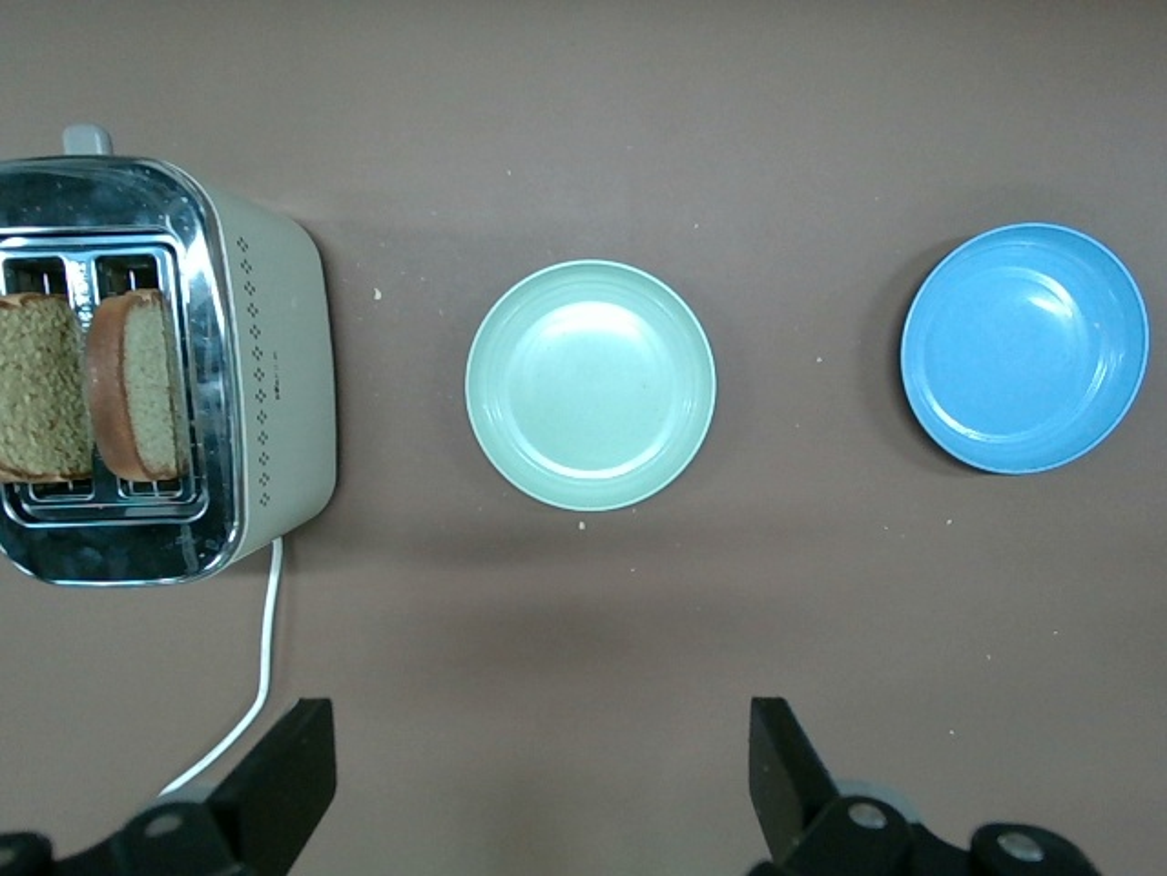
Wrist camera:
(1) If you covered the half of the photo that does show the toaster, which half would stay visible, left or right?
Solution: Right
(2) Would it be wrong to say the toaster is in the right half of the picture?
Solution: Yes
